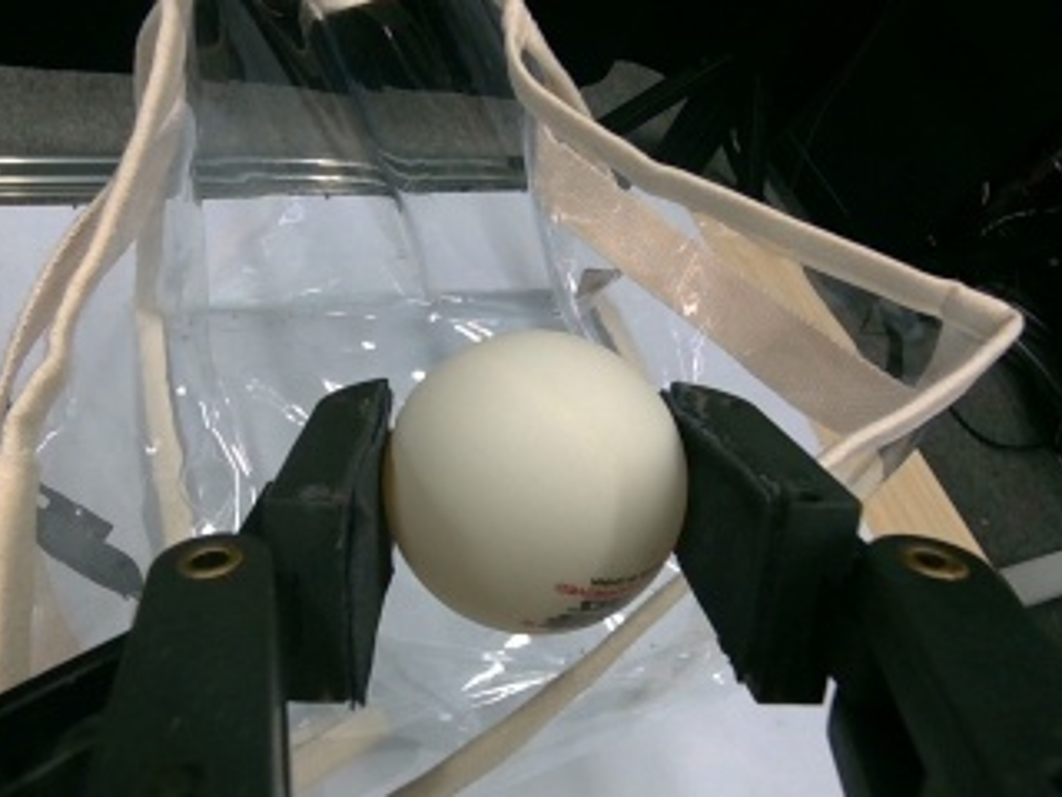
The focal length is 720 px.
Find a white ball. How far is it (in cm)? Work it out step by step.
Position in the image: (535, 456)
Opposite edges: (535, 333), (535, 629)
Span in the image = 629 − 333 = 296 px
Real span ≈ 3.7 cm
Distance from the camera = focal length × real span ÷ span in the image = 720 × 3.7 ÷ 296 = 9.0 cm
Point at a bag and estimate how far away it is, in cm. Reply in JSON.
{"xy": [303, 247], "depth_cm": 37.7}
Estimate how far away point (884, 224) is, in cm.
142.4
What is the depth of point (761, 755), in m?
0.31
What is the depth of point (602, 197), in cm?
26.4
